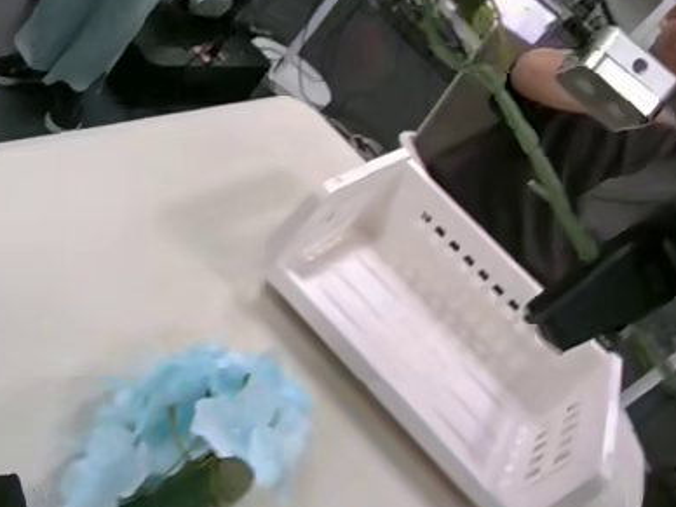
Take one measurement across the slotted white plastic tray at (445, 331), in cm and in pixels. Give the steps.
Physical span ~ 35.7 cm
Edge pixels: (314, 200), (599, 485)
Span in pixels = sqrt((599 - 314)**2 + (485 - 200)**2) = 403 px
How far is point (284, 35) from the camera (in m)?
3.262
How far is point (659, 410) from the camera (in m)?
2.813
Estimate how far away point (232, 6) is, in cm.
250.9
